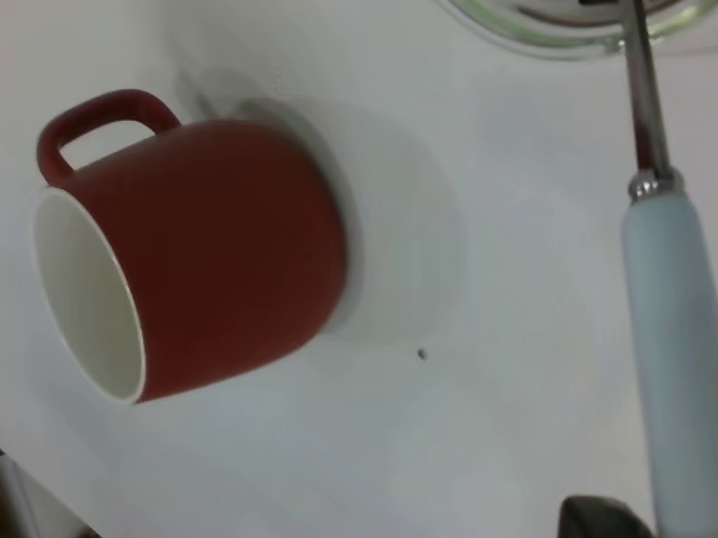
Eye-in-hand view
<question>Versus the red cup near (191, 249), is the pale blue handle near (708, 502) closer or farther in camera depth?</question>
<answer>closer</answer>
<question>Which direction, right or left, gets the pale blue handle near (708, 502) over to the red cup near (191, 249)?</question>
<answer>left</answer>
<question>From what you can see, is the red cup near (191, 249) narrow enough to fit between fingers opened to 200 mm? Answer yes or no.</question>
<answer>yes</answer>
